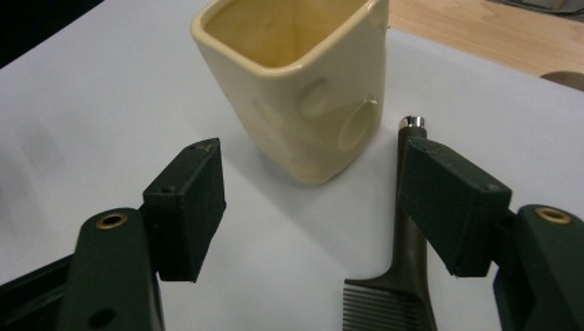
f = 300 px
(1) Estimate the distance between the camera and the comb at <405, 276>. (in cm) Answer in a sentence.
Solution: The picture puts the comb at <405, 276> at a depth of 16.5 centimetres.
(2) how far between the comb at <405, 276> and point <121, 111>
(in cm) Answer in a sentence.
Solution: The 3D distance between the comb at <405, 276> and point <121, 111> comes to 30.2 centimetres.
(3) Of the two, point <121, 111> and the cup at <303, 83>, which is closest to the camera? Answer in a sentence.
Solution: Measured from the camera, the closer of point <121, 111> and the cup at <303, 83> is the cup at <303, 83>.
(4) distance from camera to point <50, 73> in cm? Answer in a sentence.
Solution: The distance between the lens and point <50, 73> is 37.4 centimetres.
(5) how far is it point <583, 148> to the cup at <303, 83>
(in cm) Answer in a sentence.
Solution: Taking depth into account, point <583, 148> and the cup at <303, 83> are 19.4 centimetres apart.
(6) Which of these two is further from the camera: point <207, 76>, point <583, 148>? Answer in a sentence.
Solution: Comparing point <207, 76> with point <583, 148>, the object at greater depth is point <207, 76>.
(7) Compute the norm of the vector from point <50, 73> to point <119, 301>. (in cm) Answer in a sentence.
Solution: Between point <50, 73> and point <119, 301>, the distance is 44.6 centimetres.
(8) Find the distance between point <119, 301> and the camera. (in cm) Answer in a sentence.
Solution: Along the camera's viewing axis, point <119, 301> is 5.1 centimetres out.
